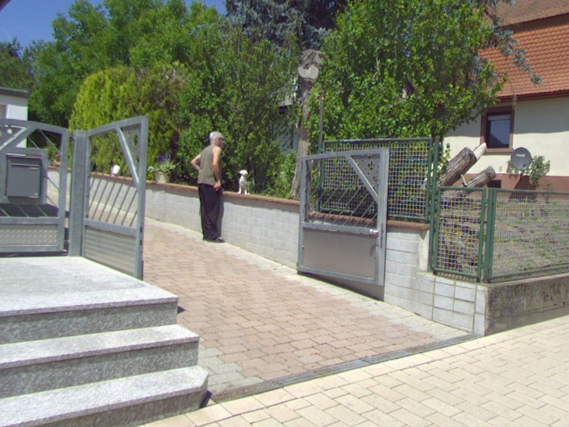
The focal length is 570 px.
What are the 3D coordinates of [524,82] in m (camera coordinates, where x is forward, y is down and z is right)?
(21.02, -4.70, 8.94)

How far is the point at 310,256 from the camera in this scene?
7061 mm

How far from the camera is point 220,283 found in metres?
6.23

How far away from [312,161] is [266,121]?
8.51ft

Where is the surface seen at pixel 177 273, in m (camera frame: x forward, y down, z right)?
(6.54, 0.65, -1.20)

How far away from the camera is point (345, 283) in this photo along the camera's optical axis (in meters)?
6.79

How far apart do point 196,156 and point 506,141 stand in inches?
667

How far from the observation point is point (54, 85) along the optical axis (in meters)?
32.3

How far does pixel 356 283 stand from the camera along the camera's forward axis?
6.71m

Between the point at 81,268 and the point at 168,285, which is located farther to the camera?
the point at 168,285

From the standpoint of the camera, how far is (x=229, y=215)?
28.6 feet

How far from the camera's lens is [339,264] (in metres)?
6.75

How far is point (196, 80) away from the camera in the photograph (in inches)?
402

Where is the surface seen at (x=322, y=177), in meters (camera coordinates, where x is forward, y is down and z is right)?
(7.19, -0.44, 0.48)

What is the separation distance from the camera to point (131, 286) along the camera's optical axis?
5.75m

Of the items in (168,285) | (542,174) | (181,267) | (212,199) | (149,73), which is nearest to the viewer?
(168,285)

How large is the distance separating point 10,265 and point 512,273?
15.3 ft

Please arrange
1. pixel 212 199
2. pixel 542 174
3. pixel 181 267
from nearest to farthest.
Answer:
pixel 181 267
pixel 212 199
pixel 542 174

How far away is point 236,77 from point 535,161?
574 inches

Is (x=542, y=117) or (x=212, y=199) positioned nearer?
(x=212, y=199)

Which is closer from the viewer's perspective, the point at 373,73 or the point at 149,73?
the point at 373,73

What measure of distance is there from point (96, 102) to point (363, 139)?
8018 mm

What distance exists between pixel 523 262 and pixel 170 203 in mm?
6058
